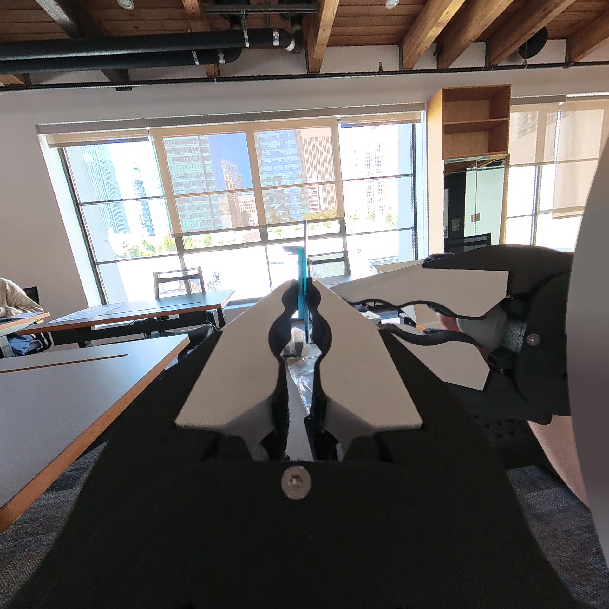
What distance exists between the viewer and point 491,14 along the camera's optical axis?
8.538 ft

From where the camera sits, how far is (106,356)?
0.88m

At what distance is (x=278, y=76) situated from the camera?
8.990 ft

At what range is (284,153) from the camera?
11.991ft

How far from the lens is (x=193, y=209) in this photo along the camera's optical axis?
11.996 feet

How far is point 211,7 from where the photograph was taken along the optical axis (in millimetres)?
2323

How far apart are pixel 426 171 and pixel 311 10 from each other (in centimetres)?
226.0

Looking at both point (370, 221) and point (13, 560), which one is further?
point (370, 221)

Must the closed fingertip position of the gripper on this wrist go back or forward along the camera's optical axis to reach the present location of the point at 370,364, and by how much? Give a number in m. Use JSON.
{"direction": "back", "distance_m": 0.072}

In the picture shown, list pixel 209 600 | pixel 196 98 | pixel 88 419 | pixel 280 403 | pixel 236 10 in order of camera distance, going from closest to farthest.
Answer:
pixel 209 600, pixel 280 403, pixel 88 419, pixel 236 10, pixel 196 98

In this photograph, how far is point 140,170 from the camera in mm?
3469

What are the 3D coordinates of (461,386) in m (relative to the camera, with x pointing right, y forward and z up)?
(0.086, 0.140, -0.045)

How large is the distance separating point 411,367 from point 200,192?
4.17 meters

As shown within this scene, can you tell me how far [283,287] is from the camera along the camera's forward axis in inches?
4.79

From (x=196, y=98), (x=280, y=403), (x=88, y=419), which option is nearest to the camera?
(x=280, y=403)

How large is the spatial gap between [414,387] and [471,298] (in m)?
0.09

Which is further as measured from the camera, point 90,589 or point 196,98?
point 196,98

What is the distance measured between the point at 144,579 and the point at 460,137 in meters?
4.85

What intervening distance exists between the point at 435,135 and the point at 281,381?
438.0cm

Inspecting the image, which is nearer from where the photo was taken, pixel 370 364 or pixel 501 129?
pixel 370 364

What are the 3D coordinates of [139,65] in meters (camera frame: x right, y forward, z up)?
(-1.613, 2.492, 2.334)

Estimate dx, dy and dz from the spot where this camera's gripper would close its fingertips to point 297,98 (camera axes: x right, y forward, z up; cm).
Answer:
(-9.0, 310.8, 261.0)

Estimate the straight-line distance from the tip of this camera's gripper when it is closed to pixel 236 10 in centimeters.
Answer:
353.2

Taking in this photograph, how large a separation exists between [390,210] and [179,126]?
319.1 centimetres

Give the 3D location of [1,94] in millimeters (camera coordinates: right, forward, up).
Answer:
(-3391, 2862, 2357)

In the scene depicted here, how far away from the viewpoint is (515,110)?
369.6cm

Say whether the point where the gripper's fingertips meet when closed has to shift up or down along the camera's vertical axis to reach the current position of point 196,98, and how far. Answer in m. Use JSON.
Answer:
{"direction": "up", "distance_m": 2.497}
